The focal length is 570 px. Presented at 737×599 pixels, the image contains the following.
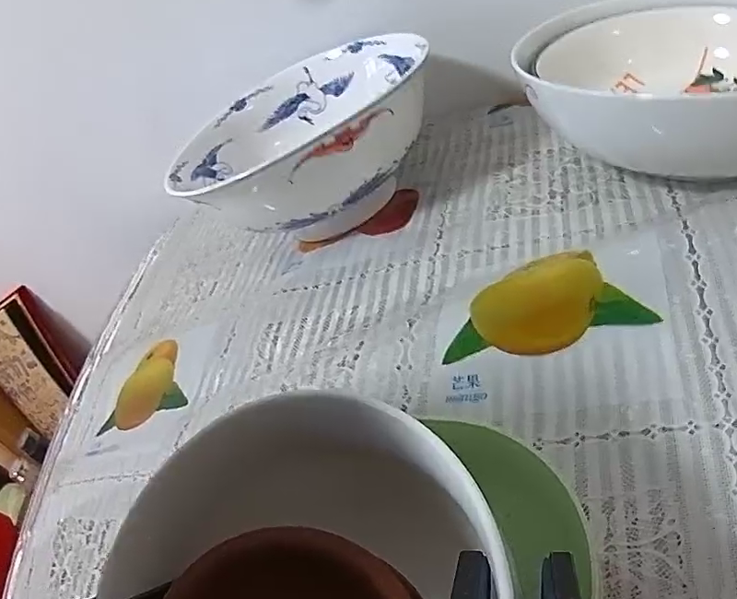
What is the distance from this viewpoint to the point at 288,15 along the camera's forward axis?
1.318 feet

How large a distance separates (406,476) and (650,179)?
8.92 inches

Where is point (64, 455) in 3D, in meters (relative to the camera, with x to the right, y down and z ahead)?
(-0.220, 0.092, 0.349)

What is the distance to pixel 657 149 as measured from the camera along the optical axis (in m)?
0.231

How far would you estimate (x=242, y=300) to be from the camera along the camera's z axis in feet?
1.164

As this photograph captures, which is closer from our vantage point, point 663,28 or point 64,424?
point 663,28

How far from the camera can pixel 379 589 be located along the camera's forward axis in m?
0.111

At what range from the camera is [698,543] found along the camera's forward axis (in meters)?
0.138

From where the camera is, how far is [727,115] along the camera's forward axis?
7.67 inches

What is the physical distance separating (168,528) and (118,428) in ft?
0.682

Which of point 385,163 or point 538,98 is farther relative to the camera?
point 385,163

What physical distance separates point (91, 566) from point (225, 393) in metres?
0.123

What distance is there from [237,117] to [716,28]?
0.337 meters

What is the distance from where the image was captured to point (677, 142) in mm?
220

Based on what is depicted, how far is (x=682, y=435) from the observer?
0.166 metres

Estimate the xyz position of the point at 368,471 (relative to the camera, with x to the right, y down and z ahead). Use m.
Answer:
(-0.001, 0.044, 0.141)

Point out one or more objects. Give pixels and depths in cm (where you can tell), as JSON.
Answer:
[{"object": "green plate", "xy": [542, 498]}, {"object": "blue-crane bowl", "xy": [311, 138]}, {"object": "white bowl", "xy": [321, 461], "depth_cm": 14.8}]

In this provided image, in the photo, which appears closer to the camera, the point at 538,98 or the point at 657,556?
the point at 657,556
